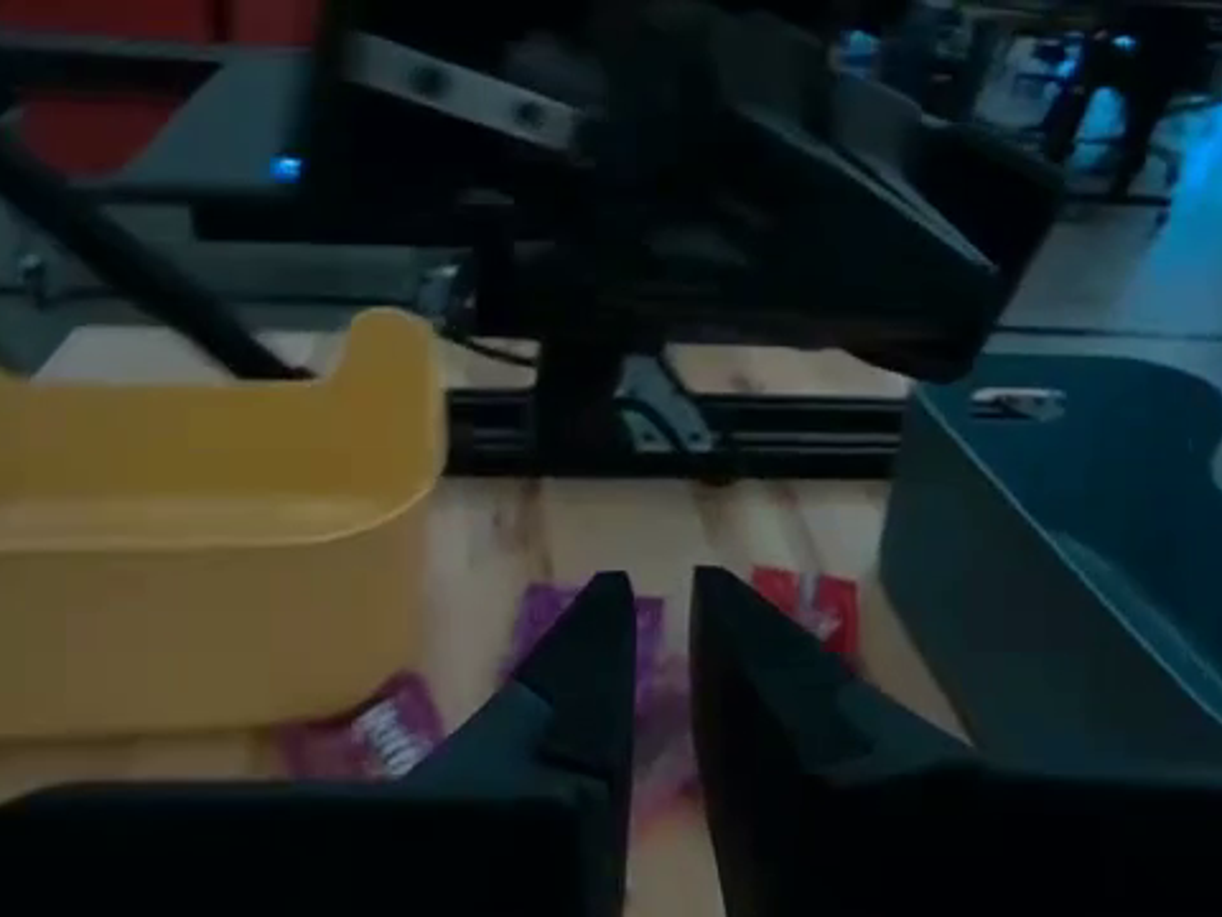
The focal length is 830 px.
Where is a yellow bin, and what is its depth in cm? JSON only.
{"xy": [54, 559], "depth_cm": 25.9}
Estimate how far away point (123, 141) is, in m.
2.117
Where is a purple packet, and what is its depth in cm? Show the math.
Pixel: (370, 742)
Opposite edges: (292, 773), (435, 708)
Size in the image = sqrt((435 - 292)**2 + (773 - 708)**2) = 157 px
Real size ~ 6.1 cm
Depth = focal length * real size / size in the image = 830 * 6.1 / 157 = 32.2 cm
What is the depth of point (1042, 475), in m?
0.485
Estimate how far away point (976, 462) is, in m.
0.348
